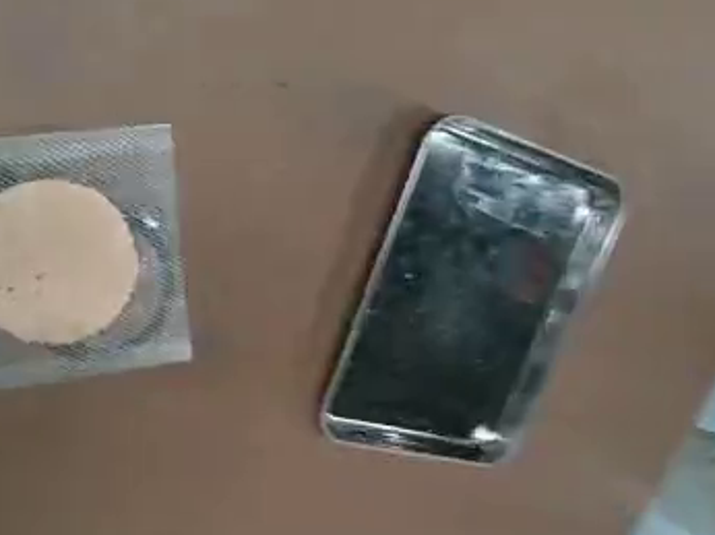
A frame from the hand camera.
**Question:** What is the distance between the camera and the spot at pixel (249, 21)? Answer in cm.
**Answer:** Around 52.1 cm

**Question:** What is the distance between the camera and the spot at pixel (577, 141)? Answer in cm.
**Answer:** Around 67.0 cm

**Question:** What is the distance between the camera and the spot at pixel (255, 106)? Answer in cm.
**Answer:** Around 53.9 cm

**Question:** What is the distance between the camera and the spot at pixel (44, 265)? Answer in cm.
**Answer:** Around 37.9 cm

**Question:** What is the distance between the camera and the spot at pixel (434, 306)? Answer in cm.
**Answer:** Around 65.1 cm

